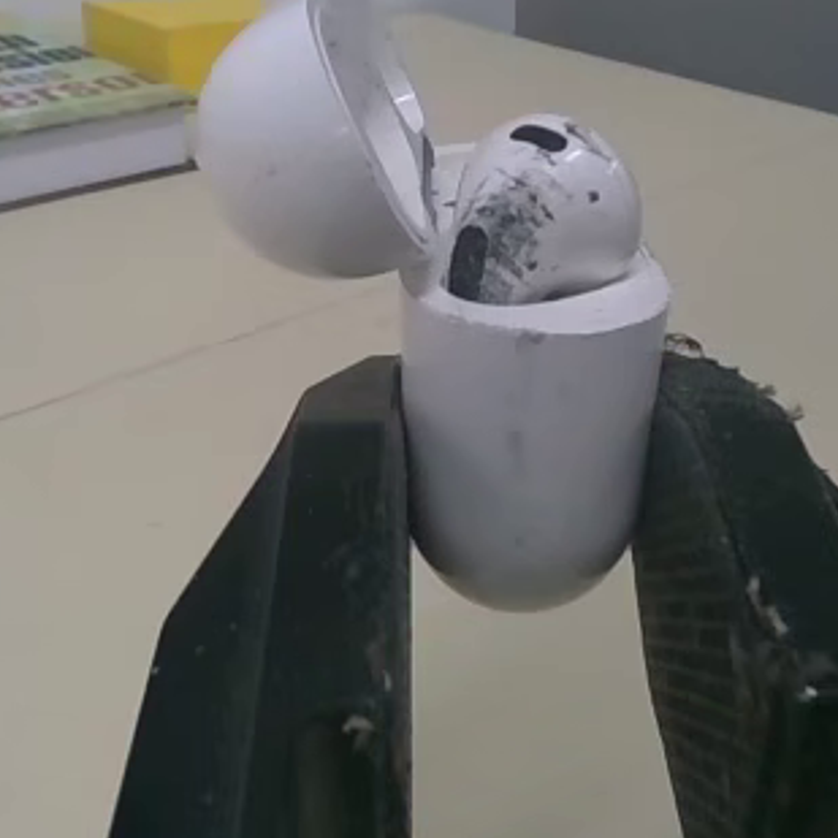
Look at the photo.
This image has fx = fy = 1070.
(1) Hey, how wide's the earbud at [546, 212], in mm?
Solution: 13
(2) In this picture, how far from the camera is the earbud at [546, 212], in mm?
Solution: 75
